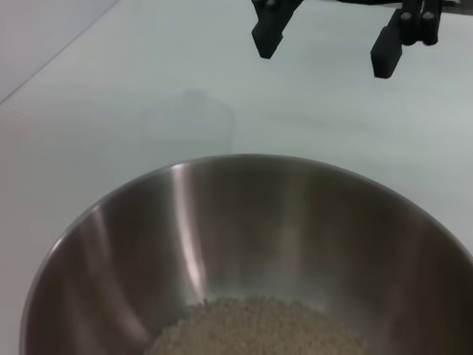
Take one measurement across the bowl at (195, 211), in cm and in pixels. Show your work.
Actual size: about 21.4 cm
Edge pixels: (48, 255), (469, 255)
Size in pixels = 469 - 48 = 421 px
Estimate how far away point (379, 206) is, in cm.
34.8
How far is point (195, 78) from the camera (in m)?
0.628
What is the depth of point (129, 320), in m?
0.344
